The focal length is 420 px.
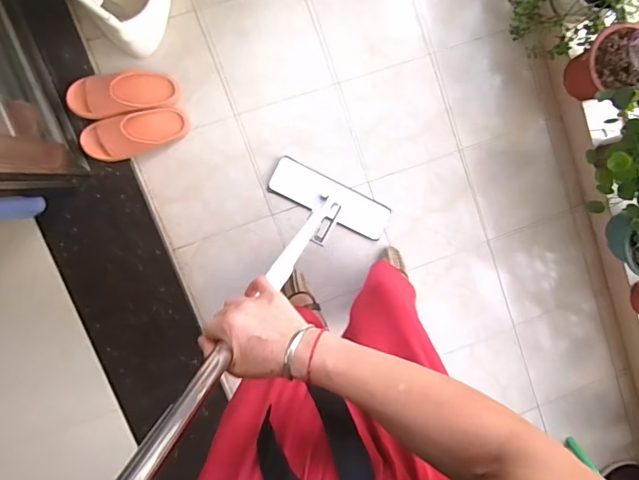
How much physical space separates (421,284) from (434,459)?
936 millimetres

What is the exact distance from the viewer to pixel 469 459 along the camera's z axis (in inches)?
12.78

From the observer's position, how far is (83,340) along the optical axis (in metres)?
1.253

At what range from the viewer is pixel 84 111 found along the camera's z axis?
1118 millimetres

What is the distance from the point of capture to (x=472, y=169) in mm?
1222

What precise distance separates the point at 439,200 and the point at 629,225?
0.498m

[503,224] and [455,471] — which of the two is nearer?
[455,471]

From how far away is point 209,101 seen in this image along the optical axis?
45.75 inches

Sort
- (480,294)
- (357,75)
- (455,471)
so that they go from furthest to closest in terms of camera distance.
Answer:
(480,294) > (357,75) > (455,471)

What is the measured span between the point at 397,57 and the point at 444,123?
0.232m

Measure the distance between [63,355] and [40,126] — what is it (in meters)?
0.613

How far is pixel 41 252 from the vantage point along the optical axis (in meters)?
1.206

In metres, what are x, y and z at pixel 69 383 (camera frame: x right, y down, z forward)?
(-0.669, 0.389, 1.262)

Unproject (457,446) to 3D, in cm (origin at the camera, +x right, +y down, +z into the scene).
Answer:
(11.2, 16.5, 33.1)

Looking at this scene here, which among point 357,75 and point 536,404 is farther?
point 536,404

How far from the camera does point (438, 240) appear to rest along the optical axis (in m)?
1.230

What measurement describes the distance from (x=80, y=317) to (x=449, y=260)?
1.049 metres

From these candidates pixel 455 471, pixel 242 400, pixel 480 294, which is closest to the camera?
pixel 455 471

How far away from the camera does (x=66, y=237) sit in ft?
3.958

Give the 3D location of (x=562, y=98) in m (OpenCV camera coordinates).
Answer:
(0.718, -0.417, 1.118)

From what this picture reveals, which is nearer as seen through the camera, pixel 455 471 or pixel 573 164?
pixel 455 471

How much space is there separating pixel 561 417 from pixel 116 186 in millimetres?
1542

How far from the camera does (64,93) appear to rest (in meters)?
1.121
